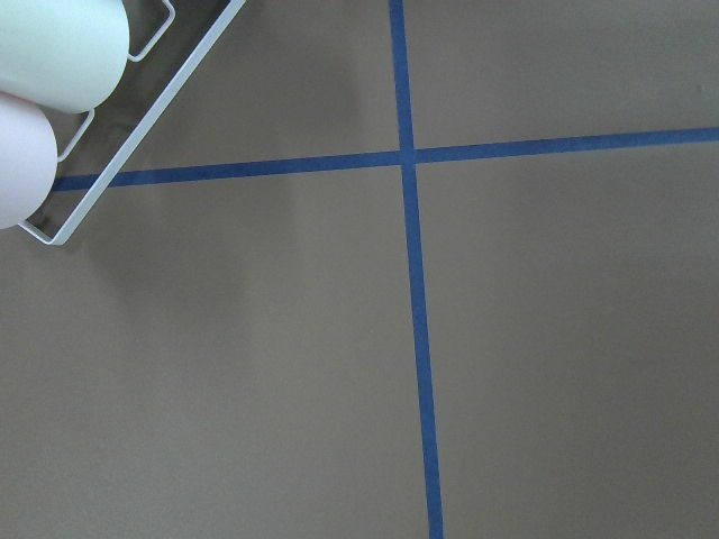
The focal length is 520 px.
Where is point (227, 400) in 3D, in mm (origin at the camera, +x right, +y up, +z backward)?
(-92, -89, -363)

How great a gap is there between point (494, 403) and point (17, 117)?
329 millimetres

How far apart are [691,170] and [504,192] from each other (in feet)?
0.427

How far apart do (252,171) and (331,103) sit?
0.073 metres

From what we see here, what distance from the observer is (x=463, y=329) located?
362mm

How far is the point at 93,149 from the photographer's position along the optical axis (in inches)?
14.27

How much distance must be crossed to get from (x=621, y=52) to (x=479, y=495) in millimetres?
323

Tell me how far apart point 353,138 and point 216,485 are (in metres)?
0.259

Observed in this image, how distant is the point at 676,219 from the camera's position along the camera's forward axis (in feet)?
1.183

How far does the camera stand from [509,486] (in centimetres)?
36.1

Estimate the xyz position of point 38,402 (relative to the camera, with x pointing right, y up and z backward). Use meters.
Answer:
(-0.224, -0.091, -0.363)

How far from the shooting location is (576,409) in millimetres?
361

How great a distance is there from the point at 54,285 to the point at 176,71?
0.172 m

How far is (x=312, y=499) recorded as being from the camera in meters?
0.362

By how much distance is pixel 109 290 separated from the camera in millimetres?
364

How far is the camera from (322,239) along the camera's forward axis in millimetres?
363

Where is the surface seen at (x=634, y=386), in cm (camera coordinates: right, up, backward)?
(18.9, -7.9, -36.0)

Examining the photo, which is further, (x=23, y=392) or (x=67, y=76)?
(x=23, y=392)

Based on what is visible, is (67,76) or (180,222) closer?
(67,76)

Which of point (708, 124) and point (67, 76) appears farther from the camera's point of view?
point (708, 124)

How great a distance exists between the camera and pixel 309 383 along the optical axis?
362mm
